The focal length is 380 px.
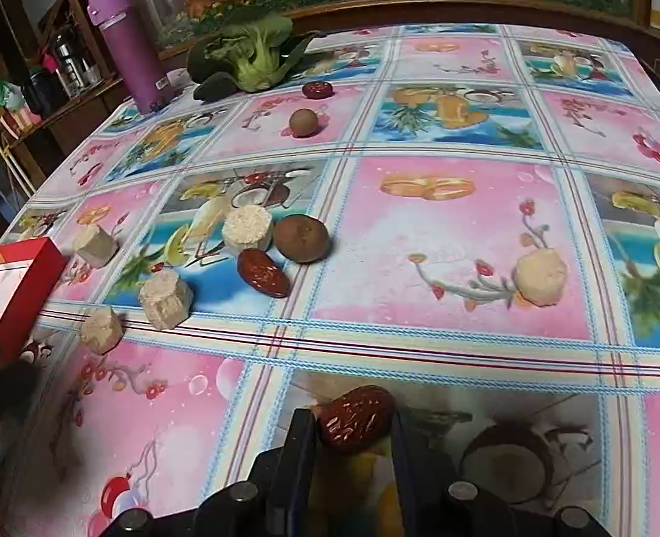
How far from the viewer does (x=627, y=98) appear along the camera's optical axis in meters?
0.26

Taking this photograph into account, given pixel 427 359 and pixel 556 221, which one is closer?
pixel 427 359

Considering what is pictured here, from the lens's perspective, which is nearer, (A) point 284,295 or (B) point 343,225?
(A) point 284,295

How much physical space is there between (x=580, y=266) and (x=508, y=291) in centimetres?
4.2

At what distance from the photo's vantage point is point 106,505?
11.6 cm

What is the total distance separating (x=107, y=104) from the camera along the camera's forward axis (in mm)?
1202

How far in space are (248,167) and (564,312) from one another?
0.726 feet

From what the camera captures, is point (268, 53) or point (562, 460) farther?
point (268, 53)

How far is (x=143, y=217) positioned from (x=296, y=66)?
0.968ft

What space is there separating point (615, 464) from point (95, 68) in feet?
6.26

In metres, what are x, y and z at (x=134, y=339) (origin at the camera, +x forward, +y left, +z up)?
(0.177, 0.104, -0.034)

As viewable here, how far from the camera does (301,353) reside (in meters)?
0.15

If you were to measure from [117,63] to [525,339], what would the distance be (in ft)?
1.93

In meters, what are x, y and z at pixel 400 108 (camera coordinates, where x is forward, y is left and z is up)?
(0.283, -0.055, 0.132)

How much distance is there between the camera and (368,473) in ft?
0.36

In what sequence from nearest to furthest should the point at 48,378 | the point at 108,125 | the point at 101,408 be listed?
the point at 101,408, the point at 48,378, the point at 108,125

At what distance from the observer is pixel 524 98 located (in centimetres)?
27.2

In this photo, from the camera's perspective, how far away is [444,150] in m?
0.23

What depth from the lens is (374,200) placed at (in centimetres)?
20.5

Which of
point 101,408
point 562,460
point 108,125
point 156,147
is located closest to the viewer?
point 562,460

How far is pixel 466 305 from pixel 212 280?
0.13m

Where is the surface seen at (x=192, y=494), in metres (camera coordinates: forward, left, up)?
(0.115, 0.054, -0.082)

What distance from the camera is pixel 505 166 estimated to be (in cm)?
20.6
